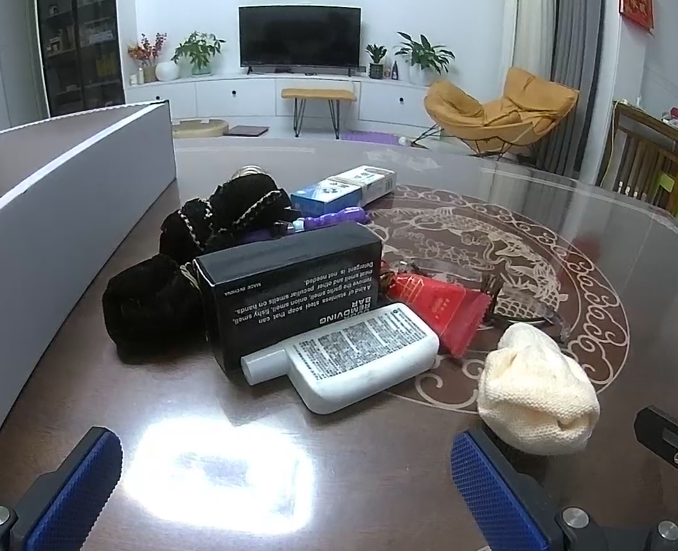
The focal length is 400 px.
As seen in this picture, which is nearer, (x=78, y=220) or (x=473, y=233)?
(x=78, y=220)

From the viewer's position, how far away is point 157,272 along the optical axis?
0.226 meters

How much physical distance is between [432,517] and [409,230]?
0.273 metres

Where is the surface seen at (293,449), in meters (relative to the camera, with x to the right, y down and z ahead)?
(-0.020, 0.083, 0.176)

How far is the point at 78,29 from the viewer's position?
2.315 metres

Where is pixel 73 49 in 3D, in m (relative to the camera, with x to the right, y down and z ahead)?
(-2.125, -2.034, 2.403)

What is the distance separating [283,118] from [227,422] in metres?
2.906

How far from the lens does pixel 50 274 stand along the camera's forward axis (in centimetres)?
20.9

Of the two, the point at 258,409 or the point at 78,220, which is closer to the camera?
the point at 258,409

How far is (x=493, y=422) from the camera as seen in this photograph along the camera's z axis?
172 millimetres

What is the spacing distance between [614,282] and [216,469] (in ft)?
1.348

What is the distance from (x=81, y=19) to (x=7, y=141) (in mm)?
3195

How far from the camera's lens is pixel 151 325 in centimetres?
20.9

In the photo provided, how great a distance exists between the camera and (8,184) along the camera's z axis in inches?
16.18

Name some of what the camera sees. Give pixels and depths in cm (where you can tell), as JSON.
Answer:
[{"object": "white bottle", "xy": [349, 354], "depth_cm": 21.1}, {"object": "purple toy", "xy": [331, 220]}, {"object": "blue-white box", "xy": [344, 187], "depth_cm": 38.7}, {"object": "cream knitted cloth", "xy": [537, 393], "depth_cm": 15.7}, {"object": "red packet", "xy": [440, 303], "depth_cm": 24.5}, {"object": "black box", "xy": [293, 285], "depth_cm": 20.7}]

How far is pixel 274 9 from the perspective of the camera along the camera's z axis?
2459mm

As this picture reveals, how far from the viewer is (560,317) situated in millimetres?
287

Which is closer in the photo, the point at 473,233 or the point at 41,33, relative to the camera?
the point at 473,233
